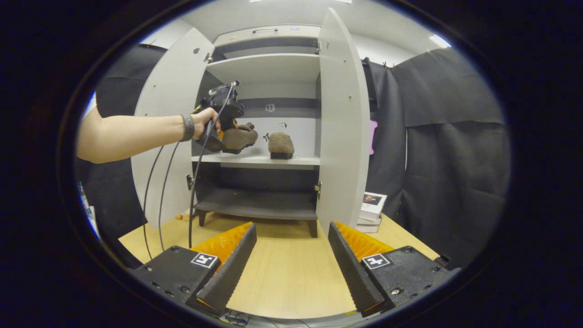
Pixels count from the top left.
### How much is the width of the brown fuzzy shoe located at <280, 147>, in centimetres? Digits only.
7.1

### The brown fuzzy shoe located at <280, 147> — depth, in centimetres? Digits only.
40.2

